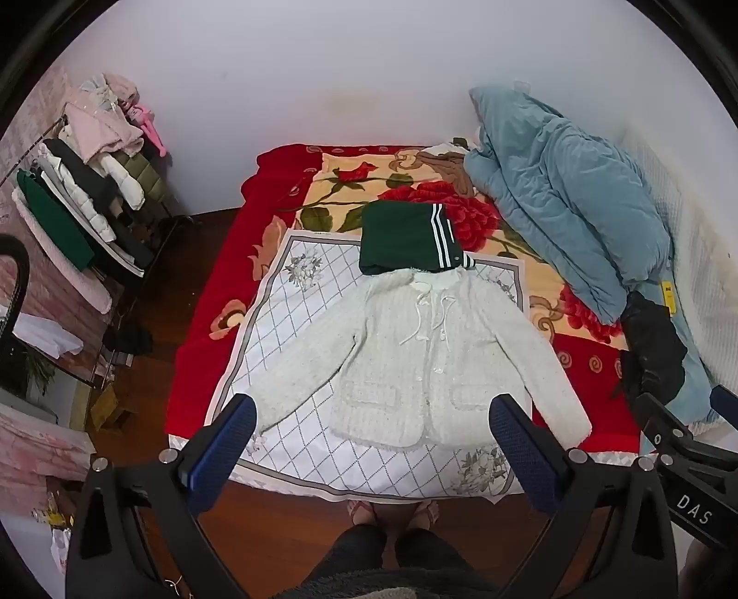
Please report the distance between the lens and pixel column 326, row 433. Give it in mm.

It's roughly 661 millimetres from the lens.

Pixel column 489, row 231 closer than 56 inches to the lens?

yes

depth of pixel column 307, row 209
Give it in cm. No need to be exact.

I'd say 107 centimetres.

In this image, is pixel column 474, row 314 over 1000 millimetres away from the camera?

no

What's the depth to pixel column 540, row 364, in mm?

Roughly 718 millimetres from the viewpoint.

